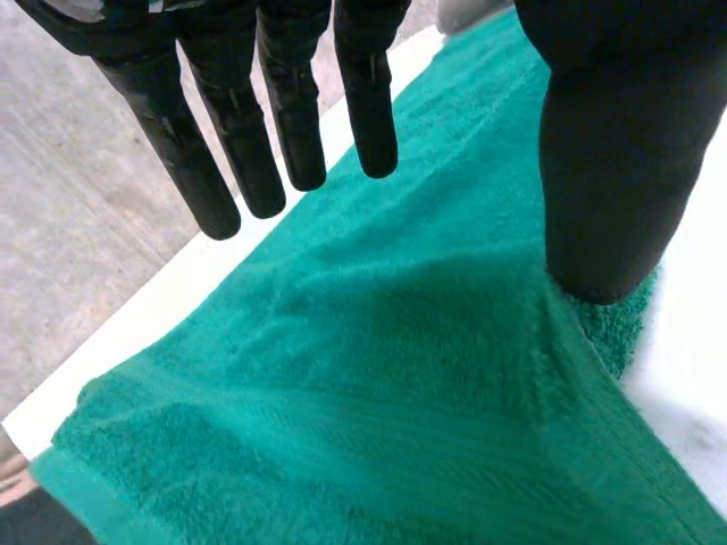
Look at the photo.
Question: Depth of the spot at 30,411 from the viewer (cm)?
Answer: 52.0 cm

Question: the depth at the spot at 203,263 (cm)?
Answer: 55.8 cm

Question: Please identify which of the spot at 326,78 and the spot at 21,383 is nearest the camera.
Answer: The spot at 21,383

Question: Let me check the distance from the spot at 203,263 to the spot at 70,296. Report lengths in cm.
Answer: 20.0 cm

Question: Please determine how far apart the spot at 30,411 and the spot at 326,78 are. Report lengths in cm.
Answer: 67.7 cm

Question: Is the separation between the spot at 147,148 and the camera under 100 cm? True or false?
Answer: True

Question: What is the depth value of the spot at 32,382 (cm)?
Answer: 57.2 cm

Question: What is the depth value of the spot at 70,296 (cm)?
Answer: 59.3 cm

